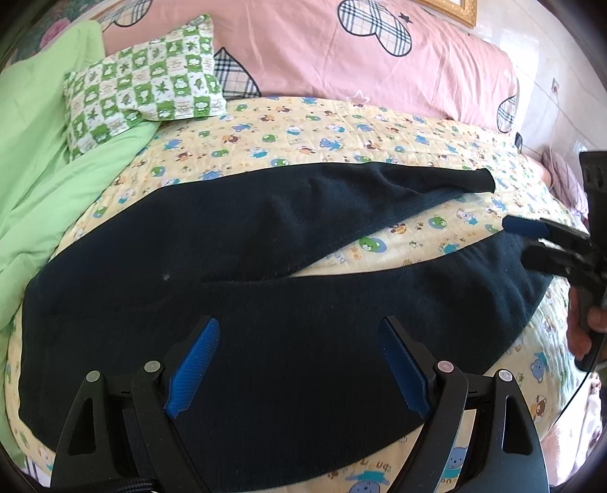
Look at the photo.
<question>Estimate how far from the lens the cartoon-print bedsheet near 342,125 is. Tell me briefly.</question>
<answer>About 39.6 cm from the camera.</answer>
<question>The point at 244,203 is how far from the camera? Tell me briefly.</question>
<answer>Maybe 24.9 cm.</answer>
<question>How far is the point at 467,420 from me, looking through this camera? Tell me briefly.</question>
<answer>About 11.8 cm.</answer>
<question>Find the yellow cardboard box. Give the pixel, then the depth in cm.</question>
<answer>I can't spot any yellow cardboard box.</answer>
<question>Point to a bed, then give the depth in cm.</question>
<answer>323,125, 39.0 cm</answer>
